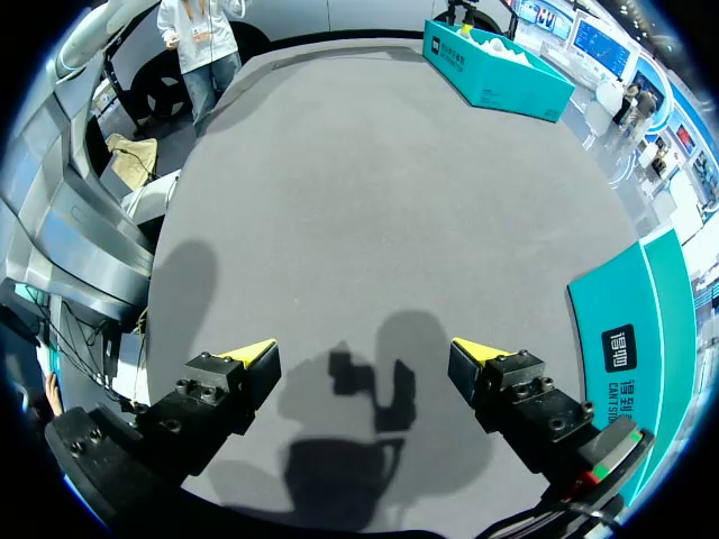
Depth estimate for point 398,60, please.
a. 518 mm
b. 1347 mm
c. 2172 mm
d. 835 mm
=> a.
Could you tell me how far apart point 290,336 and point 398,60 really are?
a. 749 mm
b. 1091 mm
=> a.
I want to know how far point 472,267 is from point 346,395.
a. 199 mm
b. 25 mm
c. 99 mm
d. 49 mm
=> a.
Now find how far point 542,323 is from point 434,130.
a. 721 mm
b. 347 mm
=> b.
